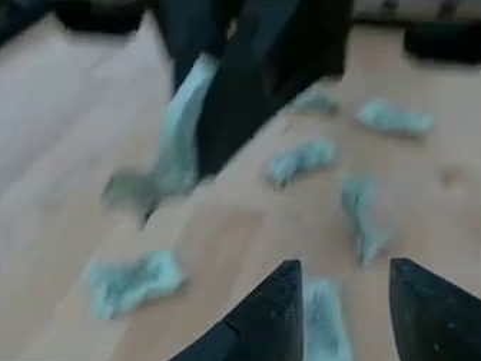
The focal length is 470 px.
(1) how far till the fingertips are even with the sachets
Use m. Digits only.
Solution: 0.143
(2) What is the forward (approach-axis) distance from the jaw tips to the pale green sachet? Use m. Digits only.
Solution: 0.031
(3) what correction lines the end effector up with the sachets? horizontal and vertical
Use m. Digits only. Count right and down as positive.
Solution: -0.110, 0.088
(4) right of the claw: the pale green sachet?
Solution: no
